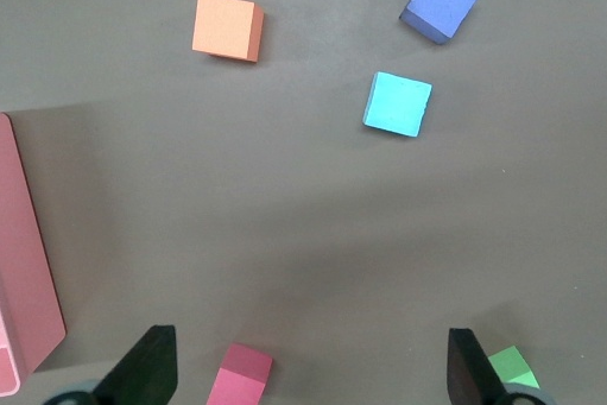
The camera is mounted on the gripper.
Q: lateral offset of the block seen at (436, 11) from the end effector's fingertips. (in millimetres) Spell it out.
right one hundred eight millimetres
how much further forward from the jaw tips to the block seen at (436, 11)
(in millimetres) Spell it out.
three hundred thirty-nine millimetres
